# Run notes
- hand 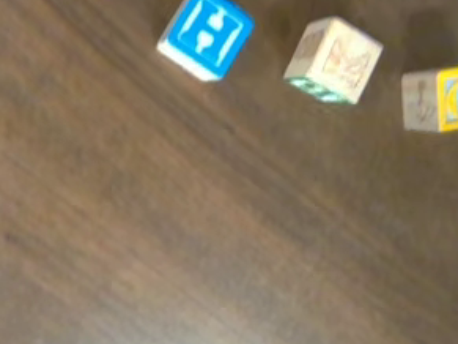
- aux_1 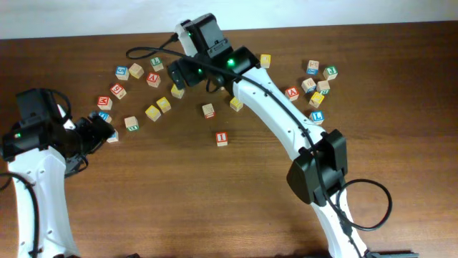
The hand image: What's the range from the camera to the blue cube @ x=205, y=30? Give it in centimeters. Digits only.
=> 22.2
